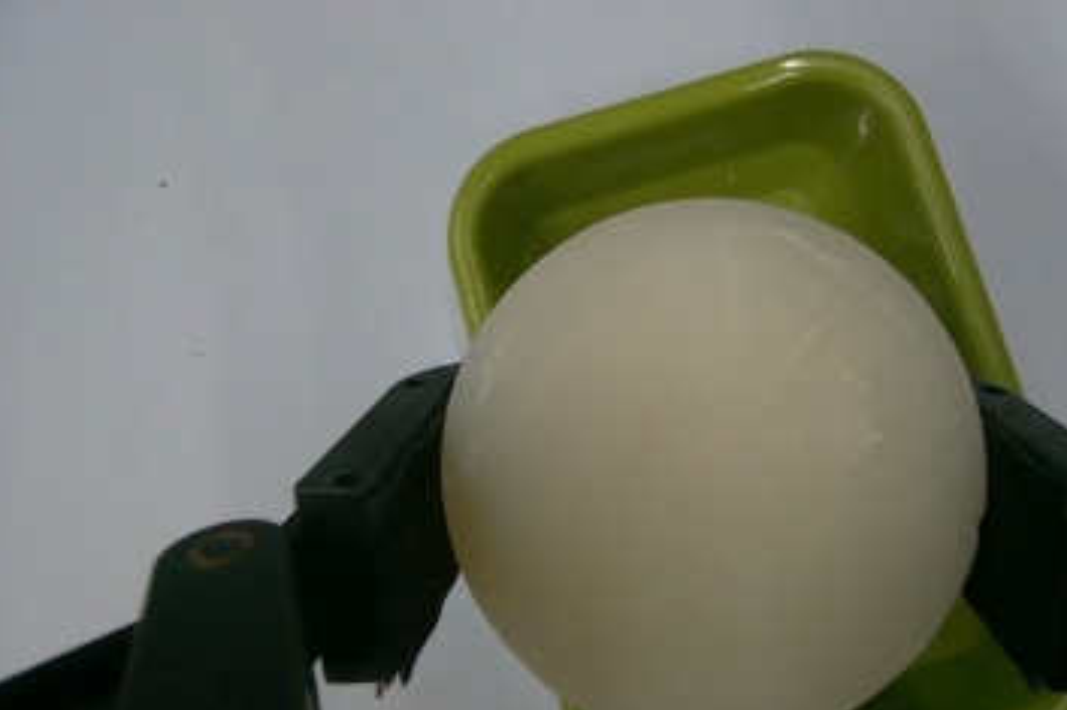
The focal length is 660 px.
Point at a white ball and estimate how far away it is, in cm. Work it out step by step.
Position in the image: (714, 457)
Opposite edges: (445, 459), (983, 459)
Size in pixels = 983 - 445 = 538 px
Actual size ≈ 6.3 cm
Depth = focal length × actual size / size in pixels = 660 × 6.3 / 538 = 7.7 cm
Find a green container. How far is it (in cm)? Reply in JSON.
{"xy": [796, 134], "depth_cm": 13.6}
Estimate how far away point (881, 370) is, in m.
0.072
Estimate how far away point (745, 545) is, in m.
0.072
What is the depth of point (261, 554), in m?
0.064
